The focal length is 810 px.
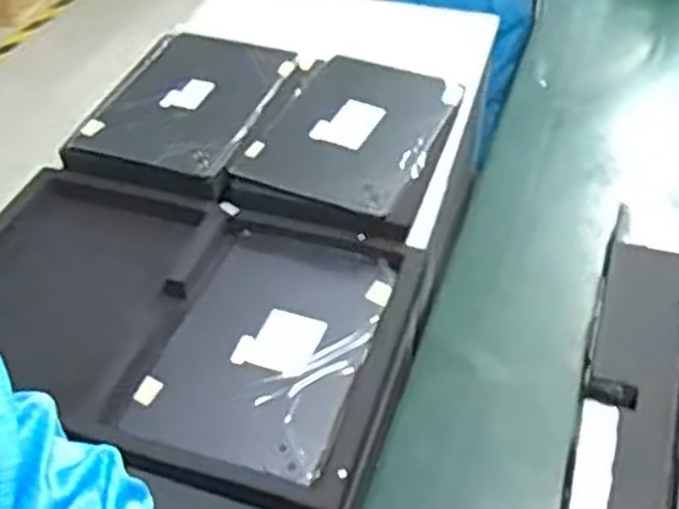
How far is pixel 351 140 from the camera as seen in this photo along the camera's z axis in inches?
33.52

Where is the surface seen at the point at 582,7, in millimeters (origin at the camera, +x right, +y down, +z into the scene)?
(276, -280, 942)

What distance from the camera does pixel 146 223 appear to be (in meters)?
0.80

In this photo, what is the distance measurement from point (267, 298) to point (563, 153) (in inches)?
11.65

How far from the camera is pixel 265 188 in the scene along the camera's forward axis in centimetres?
80.1

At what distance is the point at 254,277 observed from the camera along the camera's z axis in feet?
2.52

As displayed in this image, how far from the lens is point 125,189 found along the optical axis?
809 mm

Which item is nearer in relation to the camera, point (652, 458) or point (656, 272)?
point (652, 458)

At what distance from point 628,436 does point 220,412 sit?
313 millimetres

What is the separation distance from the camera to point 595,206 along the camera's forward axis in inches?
26.78

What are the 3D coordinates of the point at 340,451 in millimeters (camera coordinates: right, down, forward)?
(0, 152, 629)

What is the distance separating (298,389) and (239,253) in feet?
0.56

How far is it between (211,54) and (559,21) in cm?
40.0

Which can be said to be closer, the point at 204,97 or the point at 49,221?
the point at 49,221

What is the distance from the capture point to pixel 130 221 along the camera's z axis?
31.55 inches

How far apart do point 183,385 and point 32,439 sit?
27.1 cm

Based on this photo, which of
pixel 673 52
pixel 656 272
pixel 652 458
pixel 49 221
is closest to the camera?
pixel 652 458

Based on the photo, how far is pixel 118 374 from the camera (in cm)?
65.8

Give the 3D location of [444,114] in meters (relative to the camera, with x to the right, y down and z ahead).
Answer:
(0.113, -0.151, 0.887)

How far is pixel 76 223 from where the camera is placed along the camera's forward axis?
79.2cm

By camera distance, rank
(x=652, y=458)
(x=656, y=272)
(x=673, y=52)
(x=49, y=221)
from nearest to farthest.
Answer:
1. (x=652, y=458)
2. (x=656, y=272)
3. (x=49, y=221)
4. (x=673, y=52)

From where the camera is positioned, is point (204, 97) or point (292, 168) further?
point (204, 97)

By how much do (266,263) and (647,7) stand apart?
52.5cm
